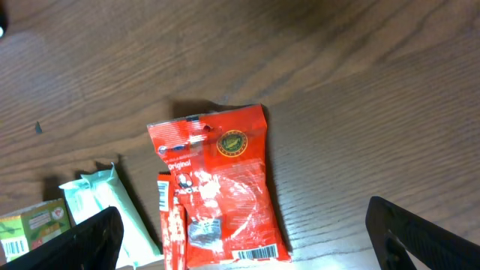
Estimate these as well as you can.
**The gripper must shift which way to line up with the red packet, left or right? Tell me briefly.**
Looks like left.

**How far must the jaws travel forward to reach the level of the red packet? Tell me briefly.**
About 11.4 centimeters, forward only.

